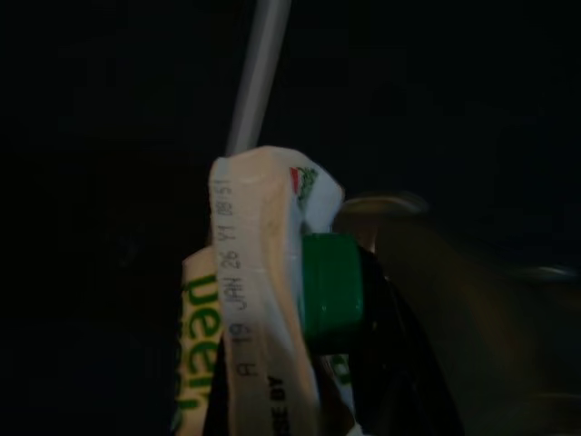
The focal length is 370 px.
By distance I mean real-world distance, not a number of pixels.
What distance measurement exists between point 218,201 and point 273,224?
1.4 cm

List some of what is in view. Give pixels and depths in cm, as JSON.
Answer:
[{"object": "white carton", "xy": [254, 272], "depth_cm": 7.5}, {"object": "green screw cap", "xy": [332, 290], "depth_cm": 7.7}]

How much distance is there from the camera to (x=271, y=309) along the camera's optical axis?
7.2cm

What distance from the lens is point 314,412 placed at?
0.069m

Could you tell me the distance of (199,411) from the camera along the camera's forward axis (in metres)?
0.081

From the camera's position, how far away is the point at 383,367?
7.2 cm

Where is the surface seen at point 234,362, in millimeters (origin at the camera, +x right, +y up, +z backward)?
(-11, -28, -69)

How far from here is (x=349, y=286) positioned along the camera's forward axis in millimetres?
78

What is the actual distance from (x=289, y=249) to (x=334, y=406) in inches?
1.31

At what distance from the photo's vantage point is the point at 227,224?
0.079 metres

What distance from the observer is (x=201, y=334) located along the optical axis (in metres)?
0.086

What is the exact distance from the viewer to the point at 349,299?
77 millimetres

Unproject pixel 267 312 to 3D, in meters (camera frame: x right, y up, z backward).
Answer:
(-0.005, -0.019, -0.072)
